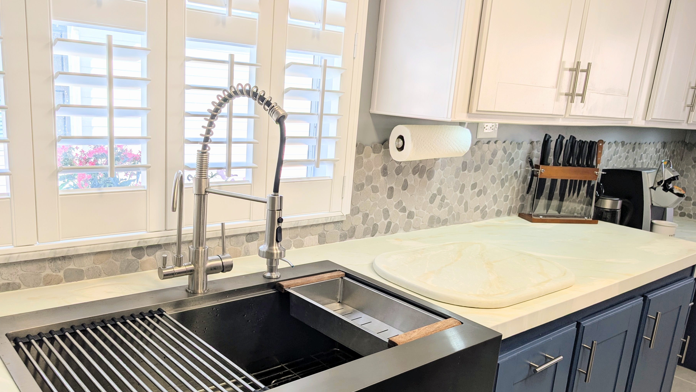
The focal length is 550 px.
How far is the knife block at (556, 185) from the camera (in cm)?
228.1
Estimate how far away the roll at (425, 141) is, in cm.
176.4
